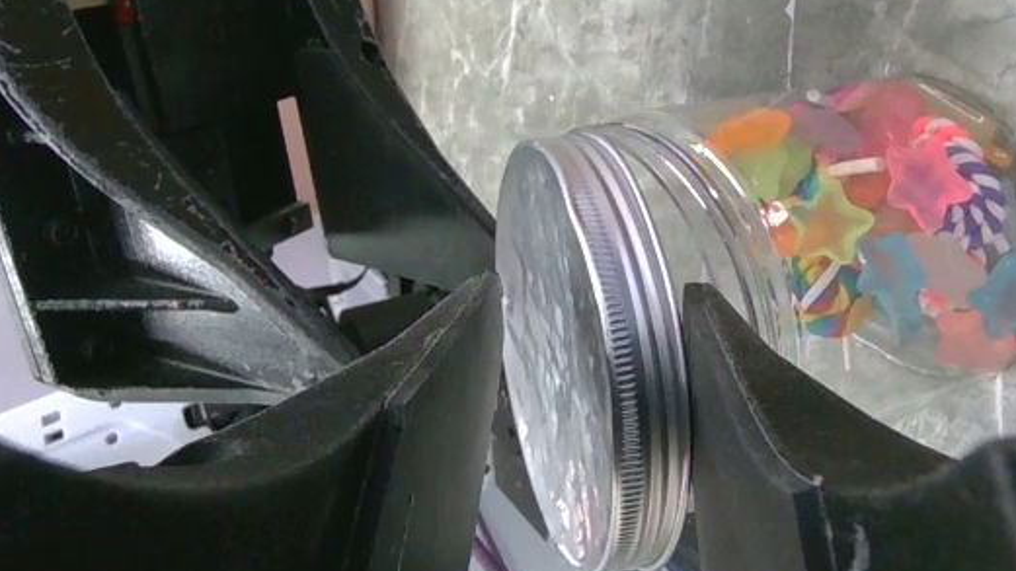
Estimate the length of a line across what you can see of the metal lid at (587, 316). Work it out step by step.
True size ≈ 7.9 cm
Endpoints: (563, 136), (623, 569)
Apparent size = √((623 - 563)² + (569 - 136)²) = 437 px
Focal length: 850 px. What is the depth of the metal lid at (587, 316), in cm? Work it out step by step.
Depth = focal length × true size / apparent size = 850 × 7.9 / 437 = 15.4 cm
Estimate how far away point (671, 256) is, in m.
0.146
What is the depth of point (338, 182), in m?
0.231
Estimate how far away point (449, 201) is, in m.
0.212
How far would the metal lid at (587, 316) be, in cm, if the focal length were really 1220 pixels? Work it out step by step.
Depth = focal length × true size / apparent size = 1220 × 7.9 / 437 = 22.1 cm
